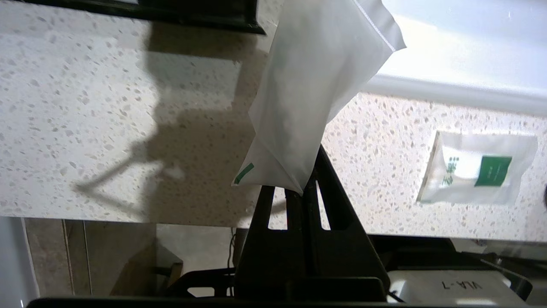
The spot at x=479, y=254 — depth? 46.1 centimeters
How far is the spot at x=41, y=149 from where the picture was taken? 20.2 centimeters
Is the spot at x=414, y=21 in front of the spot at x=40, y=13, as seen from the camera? no
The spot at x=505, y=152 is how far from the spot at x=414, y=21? 14.5 centimeters
